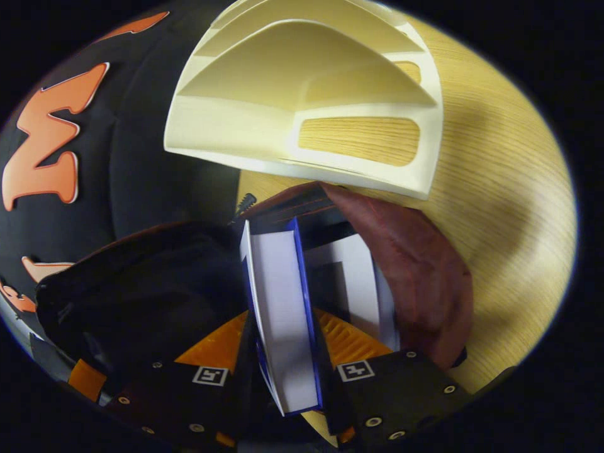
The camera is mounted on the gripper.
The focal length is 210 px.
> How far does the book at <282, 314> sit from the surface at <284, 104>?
About 28.1 cm.
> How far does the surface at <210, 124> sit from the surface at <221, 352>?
About 26.0 cm.
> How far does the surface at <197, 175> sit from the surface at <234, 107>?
About 25.5 cm.
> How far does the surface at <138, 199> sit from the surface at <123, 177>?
About 7.1 cm.
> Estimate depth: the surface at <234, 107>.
About 21.0 cm.
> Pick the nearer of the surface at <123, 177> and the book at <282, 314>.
The book at <282, 314>.
